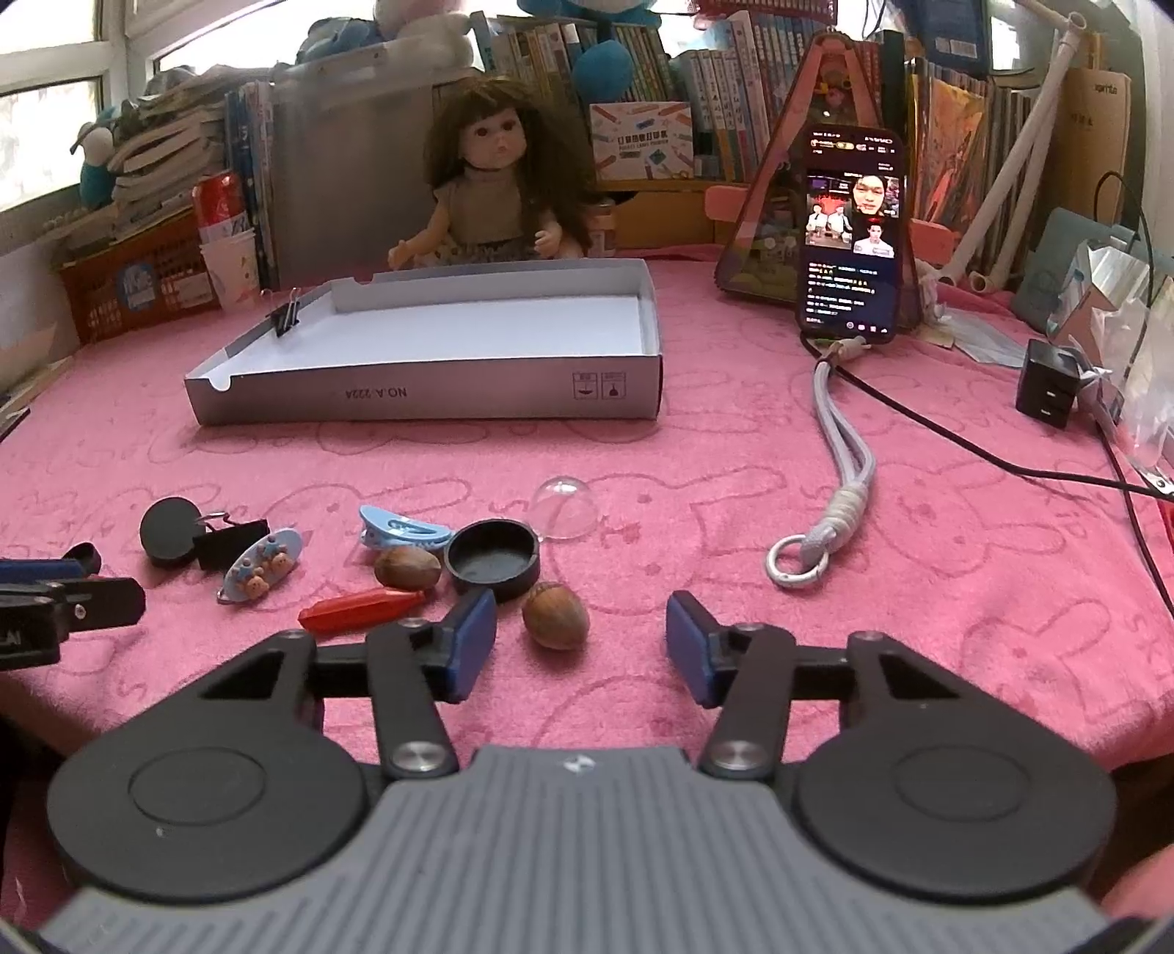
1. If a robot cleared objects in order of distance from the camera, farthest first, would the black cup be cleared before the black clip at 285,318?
no
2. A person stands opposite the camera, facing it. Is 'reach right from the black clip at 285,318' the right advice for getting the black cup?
no
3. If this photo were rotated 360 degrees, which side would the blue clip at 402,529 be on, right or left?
left
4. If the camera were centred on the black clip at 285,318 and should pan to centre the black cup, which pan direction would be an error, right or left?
left
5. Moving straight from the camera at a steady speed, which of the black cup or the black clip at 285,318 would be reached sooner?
the black cup
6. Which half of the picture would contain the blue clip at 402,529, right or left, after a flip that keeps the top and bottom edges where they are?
right
